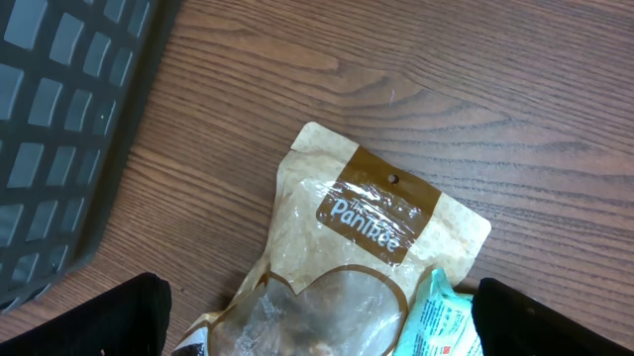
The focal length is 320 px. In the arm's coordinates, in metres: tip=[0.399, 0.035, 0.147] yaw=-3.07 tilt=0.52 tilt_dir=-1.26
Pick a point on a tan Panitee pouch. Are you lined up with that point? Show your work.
Tan Panitee pouch: at (369, 227)
Where the gripper would land: (341, 235)
Gap right in the picture ≈ 0.019 m
Gap up in the picture ≈ 0.006 m
Picture right, in the arm's axes = (cos(yaw), sin(yaw)) = (cos(-3.07), sin(-3.07)) = (-0.997, -0.072)
Picture up, in the arm's axes = (-sin(yaw), cos(yaw)) = (0.072, -0.997)
Move = gap right * picture right + gap up * picture up = 0.019 * (-0.997, -0.072) + 0.006 * (0.072, -0.997) = (-0.019, -0.007) m
Target = tip + move = (0.399, 0.035) + (-0.019, -0.007) = (0.380, 0.028) m
Length of the move = sqrt((-0.019)^2 + (-0.007)^2) = 0.02025 m
Lined up (within 0.02 m)? 0.02025 >= 0.02, so no
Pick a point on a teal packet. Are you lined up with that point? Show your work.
Teal packet: at (439, 332)
Where the gripper would land: (341, 235)
Gap right in the picture ≈ 0.064 m
Gap up in the picture ≈ -0.060 m
Picture right, in the arm's axes = (cos(yaw), sin(yaw)) = (cos(-3.07), sin(-3.07)) = (-0.997, -0.072)
Picture up, in the arm's axes = (-sin(yaw), cos(yaw)) = (0.072, -0.997)
Move = gap right * picture right + gap up * picture up = 0.064 * (-0.997, -0.072) + (-0.060) * (0.072, -0.997) = (-0.068, 0.055) m
Target = tip + move = (0.399, 0.035) + (-0.068, 0.055) = (0.331, 0.090) m
Length of the move = sqrt((-0.068)^2 + 0.055^2) = 0.087 m
Lined up (within 0.02 m)? 0.087 >= 0.02, so no
